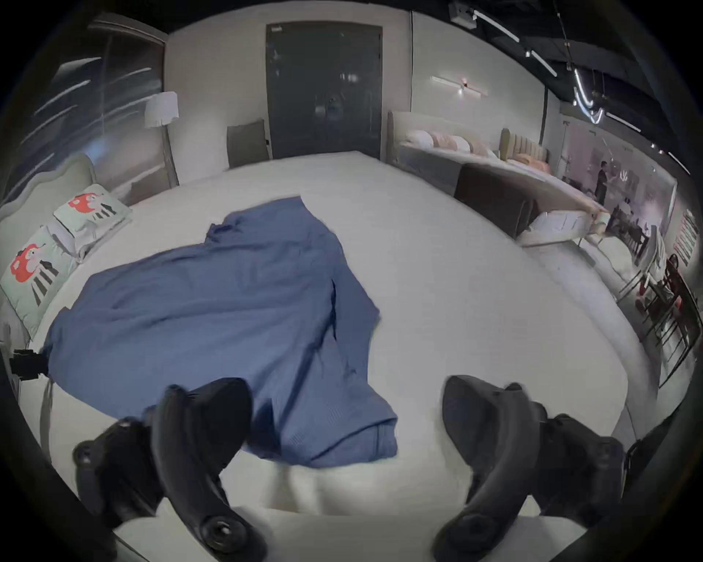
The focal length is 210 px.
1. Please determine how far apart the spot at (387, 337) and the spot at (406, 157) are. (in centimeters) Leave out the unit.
258.4
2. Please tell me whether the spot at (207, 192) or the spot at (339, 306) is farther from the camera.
spot at (207, 192)
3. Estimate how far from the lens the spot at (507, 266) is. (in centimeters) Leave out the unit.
27.2
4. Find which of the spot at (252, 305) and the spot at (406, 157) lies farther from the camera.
spot at (406, 157)
